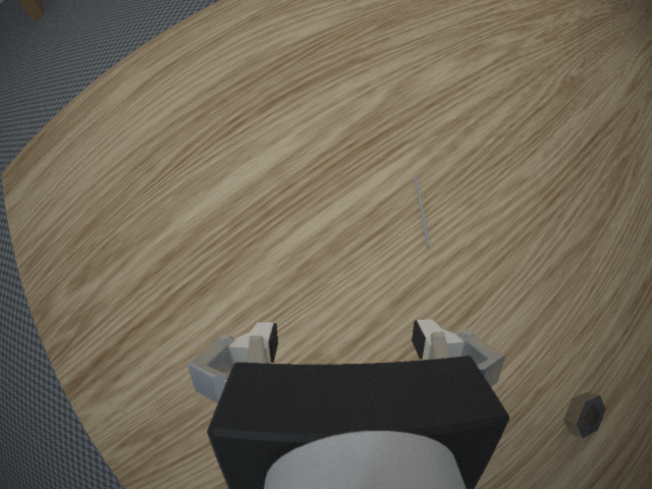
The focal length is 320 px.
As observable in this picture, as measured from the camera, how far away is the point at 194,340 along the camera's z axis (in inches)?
9.30

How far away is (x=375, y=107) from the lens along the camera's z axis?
28.1 cm

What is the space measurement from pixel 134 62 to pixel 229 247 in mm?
277

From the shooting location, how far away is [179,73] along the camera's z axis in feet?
0.96

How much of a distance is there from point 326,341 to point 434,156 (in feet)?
0.60

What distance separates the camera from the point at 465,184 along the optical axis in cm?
26.5

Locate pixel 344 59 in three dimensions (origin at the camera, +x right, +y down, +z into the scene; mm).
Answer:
(19, -191, 294)

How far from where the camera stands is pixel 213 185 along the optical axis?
0.865ft

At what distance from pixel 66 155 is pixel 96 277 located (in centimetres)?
15.9

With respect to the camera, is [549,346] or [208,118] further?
[208,118]

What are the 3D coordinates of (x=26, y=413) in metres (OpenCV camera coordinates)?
(-1.169, 0.659, 0.738)

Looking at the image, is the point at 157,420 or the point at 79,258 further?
the point at 79,258

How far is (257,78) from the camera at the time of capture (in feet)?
0.95

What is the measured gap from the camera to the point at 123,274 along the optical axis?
0.25m

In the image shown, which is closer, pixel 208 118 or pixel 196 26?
pixel 208 118

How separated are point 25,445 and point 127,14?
81.09 inches

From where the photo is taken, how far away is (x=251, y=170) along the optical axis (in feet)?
0.88
